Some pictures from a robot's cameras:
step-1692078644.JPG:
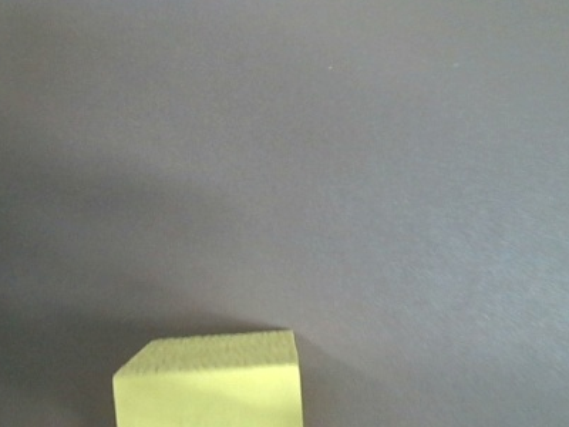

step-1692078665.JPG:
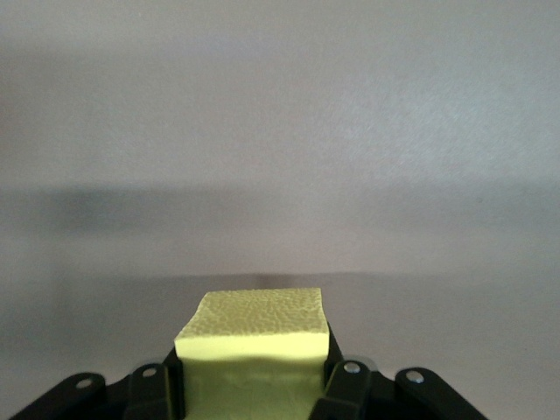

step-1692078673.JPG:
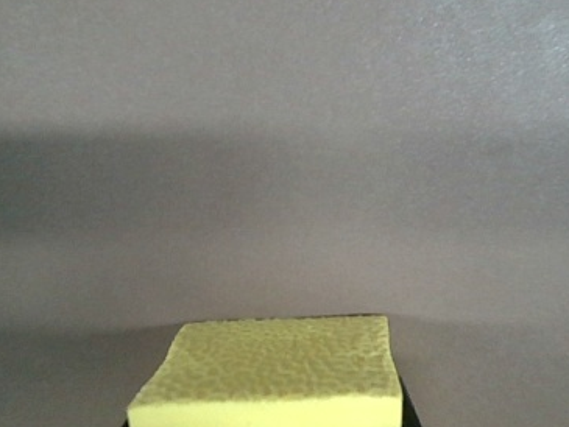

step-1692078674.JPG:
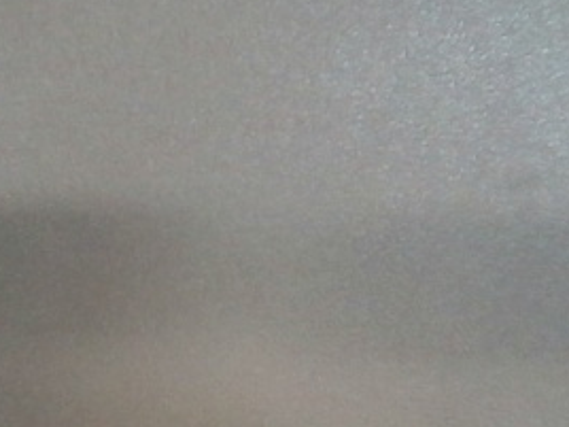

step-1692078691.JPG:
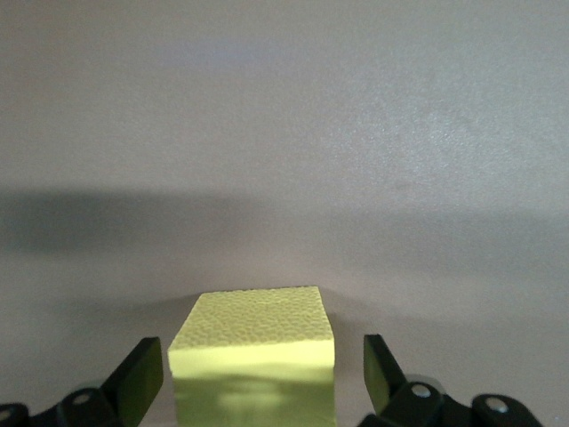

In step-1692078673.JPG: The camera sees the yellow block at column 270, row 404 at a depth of thirteen centimetres.
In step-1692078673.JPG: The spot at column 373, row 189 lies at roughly seventeen centimetres from the camera.
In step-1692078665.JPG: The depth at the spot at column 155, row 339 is twenty-three centimetres.
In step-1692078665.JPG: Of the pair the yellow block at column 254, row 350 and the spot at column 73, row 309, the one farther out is the spot at column 73, row 309.
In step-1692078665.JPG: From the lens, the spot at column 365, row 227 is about twenty-two centimetres away.
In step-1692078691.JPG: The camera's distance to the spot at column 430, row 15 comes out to sixteen centimetres.
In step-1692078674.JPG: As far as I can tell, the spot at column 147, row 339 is seventeen centimetres from the camera.
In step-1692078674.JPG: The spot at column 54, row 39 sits seventeen centimetres from the camera.
